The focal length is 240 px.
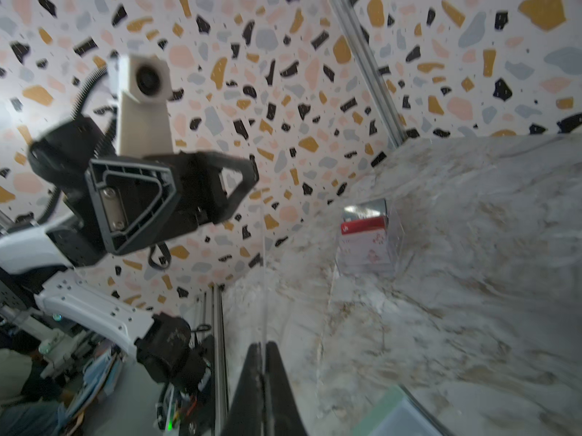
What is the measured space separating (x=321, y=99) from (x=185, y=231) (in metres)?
0.645

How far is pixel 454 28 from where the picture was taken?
51.3 centimetres

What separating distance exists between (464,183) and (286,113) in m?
0.457

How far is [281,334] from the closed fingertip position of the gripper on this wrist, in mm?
393

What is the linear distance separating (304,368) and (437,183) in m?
0.426

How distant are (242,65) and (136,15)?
10.84 inches

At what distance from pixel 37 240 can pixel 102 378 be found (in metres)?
0.570

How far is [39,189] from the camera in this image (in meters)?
0.564

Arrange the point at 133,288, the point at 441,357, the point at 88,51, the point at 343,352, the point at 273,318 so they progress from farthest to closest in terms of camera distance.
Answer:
the point at 133,288 > the point at 88,51 > the point at 273,318 > the point at 343,352 > the point at 441,357

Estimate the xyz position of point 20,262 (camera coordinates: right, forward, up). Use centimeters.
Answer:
(-38.7, 30.8, -6.0)

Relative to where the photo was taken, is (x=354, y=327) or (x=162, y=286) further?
(x=162, y=286)

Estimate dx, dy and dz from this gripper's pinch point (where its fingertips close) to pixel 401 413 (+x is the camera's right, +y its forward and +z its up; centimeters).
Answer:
(12.5, 17.7, -14.0)

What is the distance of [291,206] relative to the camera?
779mm

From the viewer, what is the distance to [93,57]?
0.547 metres

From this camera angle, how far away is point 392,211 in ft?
1.525

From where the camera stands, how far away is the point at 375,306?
397 mm

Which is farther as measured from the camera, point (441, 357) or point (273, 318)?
point (273, 318)

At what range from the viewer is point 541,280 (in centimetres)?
31.2

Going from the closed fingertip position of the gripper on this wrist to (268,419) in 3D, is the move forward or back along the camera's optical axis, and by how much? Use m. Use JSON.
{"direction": "back", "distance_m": 0.032}

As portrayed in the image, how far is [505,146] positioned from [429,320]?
378mm

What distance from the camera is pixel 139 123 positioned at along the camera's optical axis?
18.4 centimetres

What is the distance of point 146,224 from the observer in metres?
0.145

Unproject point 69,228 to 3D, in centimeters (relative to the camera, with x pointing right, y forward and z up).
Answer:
(-24.8, 24.6, -1.1)

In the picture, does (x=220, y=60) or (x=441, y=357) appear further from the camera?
(x=220, y=60)

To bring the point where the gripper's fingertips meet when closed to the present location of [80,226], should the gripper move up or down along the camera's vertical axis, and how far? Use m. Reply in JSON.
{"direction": "up", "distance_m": 0.041}

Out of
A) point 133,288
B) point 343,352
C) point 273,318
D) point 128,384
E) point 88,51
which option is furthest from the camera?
point 133,288

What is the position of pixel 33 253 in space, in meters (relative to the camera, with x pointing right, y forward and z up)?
(-0.345, 0.289, -0.045)
